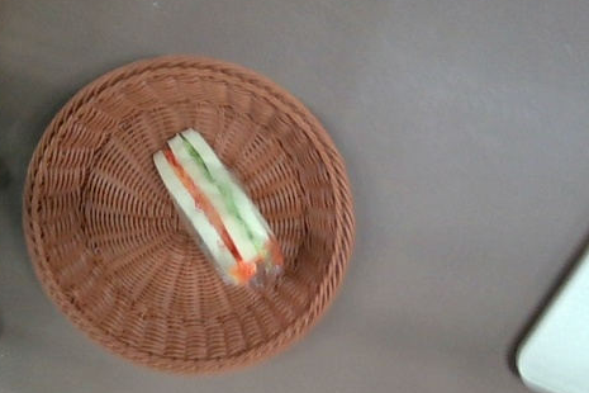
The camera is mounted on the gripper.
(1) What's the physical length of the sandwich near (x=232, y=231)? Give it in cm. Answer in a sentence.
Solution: From one end to the other, the sandwich near (x=232, y=231) is roughly 14.7 cm.
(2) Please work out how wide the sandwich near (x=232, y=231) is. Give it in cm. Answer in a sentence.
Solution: Measured across, the sandwich near (x=232, y=231) comes to 5.5 cm.
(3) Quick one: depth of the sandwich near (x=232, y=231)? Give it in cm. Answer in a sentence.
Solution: The picture puts the sandwich near (x=232, y=231) at a depth of 41.6 cm.
